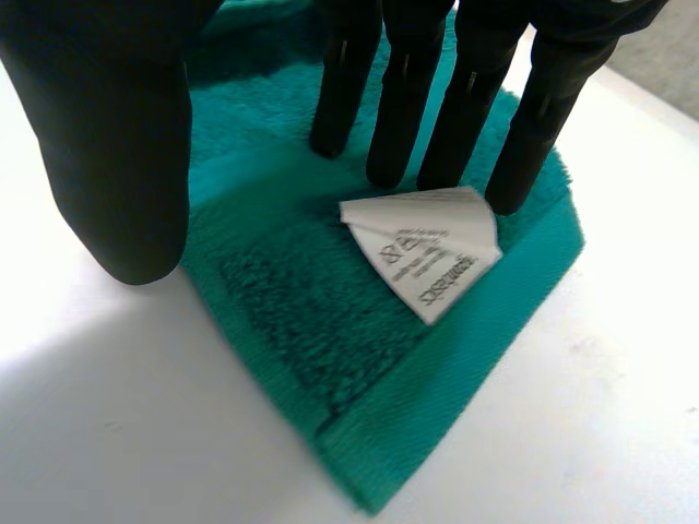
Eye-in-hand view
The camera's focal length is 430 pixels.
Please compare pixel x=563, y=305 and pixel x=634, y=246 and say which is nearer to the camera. Pixel x=563, y=305.
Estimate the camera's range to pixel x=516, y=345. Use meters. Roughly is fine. About 0.14 metres.
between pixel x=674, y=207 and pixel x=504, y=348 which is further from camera Pixel x=674, y=207.
